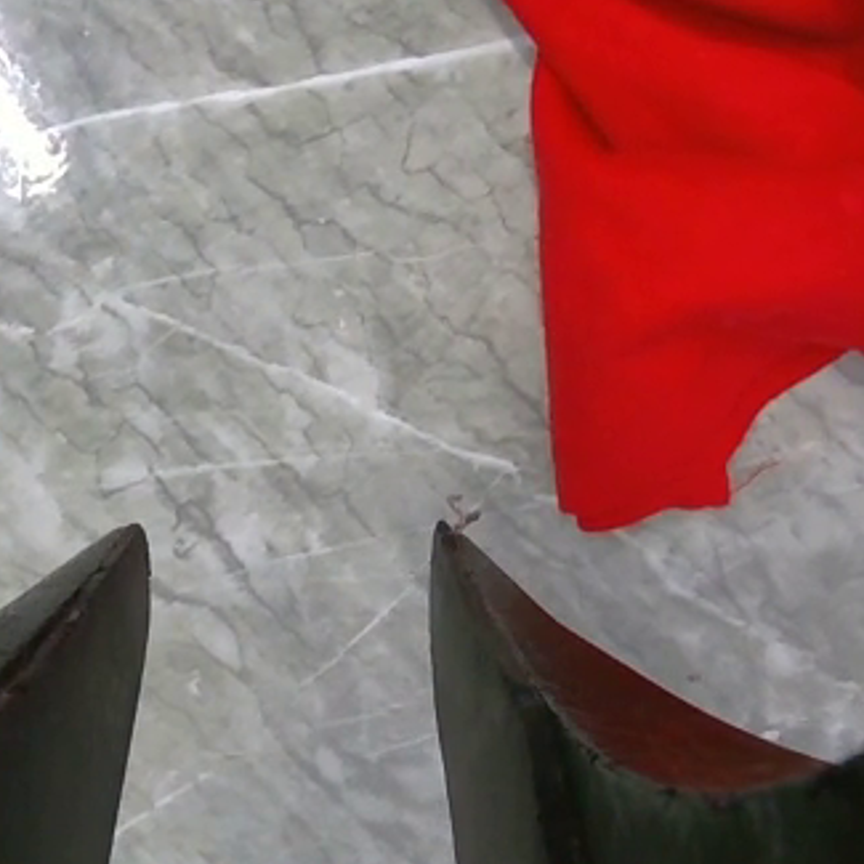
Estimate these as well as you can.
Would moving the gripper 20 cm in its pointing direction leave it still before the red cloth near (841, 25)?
No
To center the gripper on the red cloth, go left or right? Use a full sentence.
For alignment with the red cloth, the direction of travel is right.
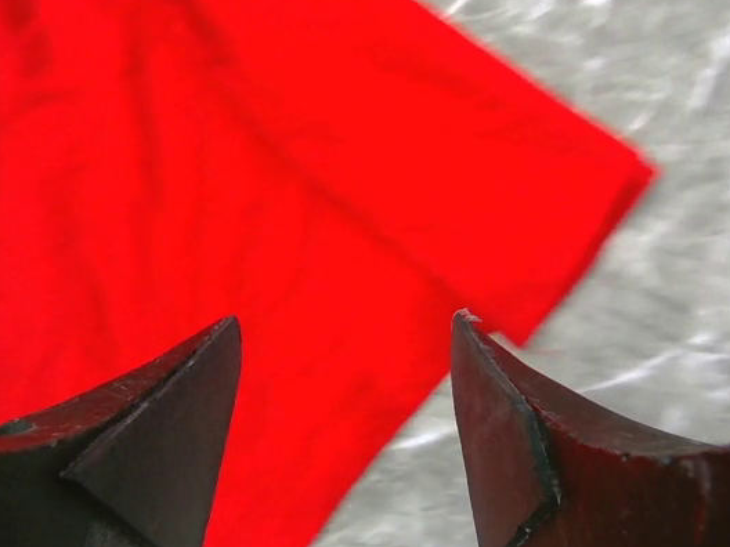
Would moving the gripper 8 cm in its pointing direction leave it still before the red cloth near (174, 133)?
Yes
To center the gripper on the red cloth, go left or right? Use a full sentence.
For alignment with the red cloth, the direction of travel is left.
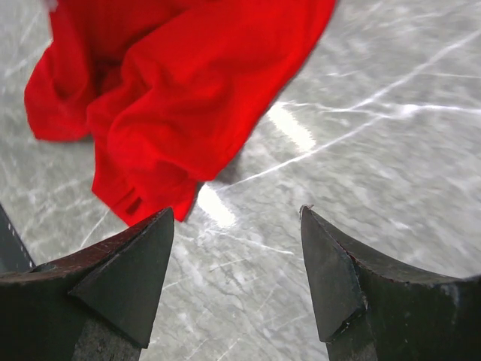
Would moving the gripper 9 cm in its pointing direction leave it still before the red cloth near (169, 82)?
Yes
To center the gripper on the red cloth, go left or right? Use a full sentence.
For alignment with the red cloth, the direction of travel is left.
